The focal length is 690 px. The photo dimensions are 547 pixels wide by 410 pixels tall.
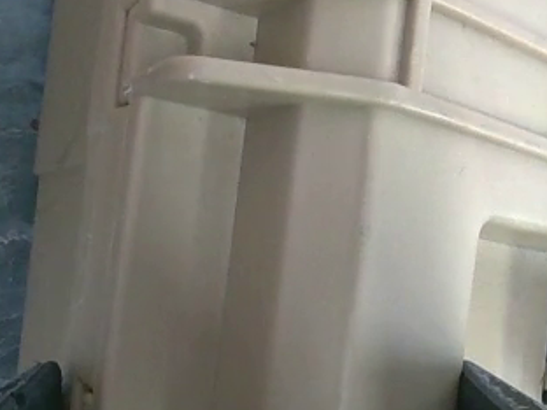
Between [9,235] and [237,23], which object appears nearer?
[237,23]

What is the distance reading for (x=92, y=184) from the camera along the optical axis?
0.449ft

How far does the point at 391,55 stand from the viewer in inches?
5.04

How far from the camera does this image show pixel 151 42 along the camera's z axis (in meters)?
0.133

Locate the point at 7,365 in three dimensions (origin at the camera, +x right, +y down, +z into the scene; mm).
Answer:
(-116, 70, 292)

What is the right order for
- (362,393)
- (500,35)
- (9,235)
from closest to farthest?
(362,393)
(500,35)
(9,235)

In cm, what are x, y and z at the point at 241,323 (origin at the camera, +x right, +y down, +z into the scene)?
(-0.6, 2.2, 12.8)

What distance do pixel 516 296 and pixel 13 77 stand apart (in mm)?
224

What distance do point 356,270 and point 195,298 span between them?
3.2 centimetres

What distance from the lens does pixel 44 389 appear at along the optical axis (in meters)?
0.131

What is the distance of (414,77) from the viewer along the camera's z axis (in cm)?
12.8

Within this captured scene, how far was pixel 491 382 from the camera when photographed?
0.406 ft

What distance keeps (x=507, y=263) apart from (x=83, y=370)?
11.4cm

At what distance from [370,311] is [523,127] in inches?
2.29

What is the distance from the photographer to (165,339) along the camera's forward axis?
0.421 feet

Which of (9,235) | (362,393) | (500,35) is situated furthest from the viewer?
(9,235)

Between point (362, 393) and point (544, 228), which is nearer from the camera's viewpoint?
point (362, 393)

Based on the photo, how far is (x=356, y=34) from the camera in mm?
128

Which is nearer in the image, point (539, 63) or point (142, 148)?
point (142, 148)

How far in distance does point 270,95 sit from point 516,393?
0.068 metres

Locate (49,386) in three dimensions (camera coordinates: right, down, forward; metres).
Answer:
(-0.045, 0.037, 0.134)

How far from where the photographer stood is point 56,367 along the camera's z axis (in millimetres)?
141
